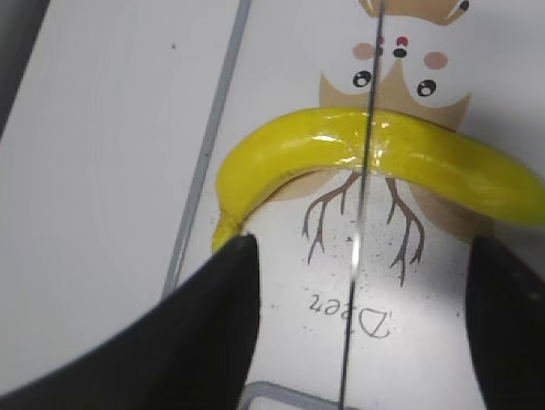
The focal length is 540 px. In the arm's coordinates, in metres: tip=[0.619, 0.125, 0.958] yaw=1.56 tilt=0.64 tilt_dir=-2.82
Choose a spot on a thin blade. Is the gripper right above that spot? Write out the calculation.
Thin blade: at (358, 237)
Going straight down, the gripper lands at: (436, 274)
Error right in the image ≈ -0.042 m
Error up in the image ≈ 0.020 m
Image right, in the arm's axes = (cos(yaw), sin(yaw)) = (cos(1.56), sin(1.56)) = (0.011, 1.000)
Image up, in the arm's axes = (-sin(yaw), cos(yaw)) = (-1.000, 0.011)
Move = error right × image right + error up × image up = -0.042 × (0.011, 1.000) + 0.020 × (-1.000, 0.011) = (-0.020, -0.042) m
Target = tip + move = (0.619, 0.125) + (-0.020, -0.042) = (0.599, 0.083) m
Distance to move = √((-0.020)² + (-0.042)²) = 0.047 m
Lined up (within 0.02 m)? 0.047 ≥ 0.02, so no
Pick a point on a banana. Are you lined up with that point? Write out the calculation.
Banana: at (412, 149)
Going straight down, the gripper lands at: (436, 274)
Error right in the image ≈ -0.008 m
Error up in the image ≈ 0.060 m
Image right, in the arm's axes = (cos(yaw), sin(yaw)) = (cos(1.56), sin(1.56)) = (0.011, 1.000)
Image up, in the arm's axes = (-sin(yaw), cos(yaw)) = (-1.000, 0.011)
Move = error right × image right + error up × image up = -0.008 × (0.011, 1.000) + 0.060 × (-1.000, 0.011) = (-0.060, -0.007) m
Target = tip + move = (0.619, 0.125) + (-0.060, -0.007) = (0.559, 0.118) m
Distance to move = √((-0.060)² + (-0.007)²) = 0.060 m
Lined up (within 0.02 m)? 0.060 ≥ 0.02, so no
